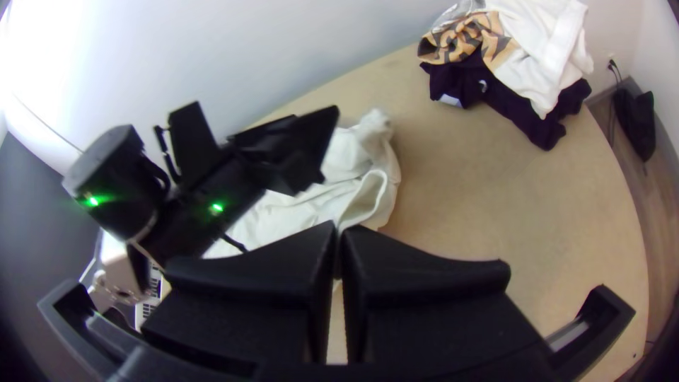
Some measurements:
Judging by eye, the surface at 219,34 is 466 mm from the camera.
The camera's distance to the surface at 195,284 comes out to 35 mm.
Seen from the camera, the surface at 467,159 lies at a depth of 325 mm.
Comparing how far the surface at 271,47 and the surface at 498,209 are from the camera, the farther is the surface at 271,47.
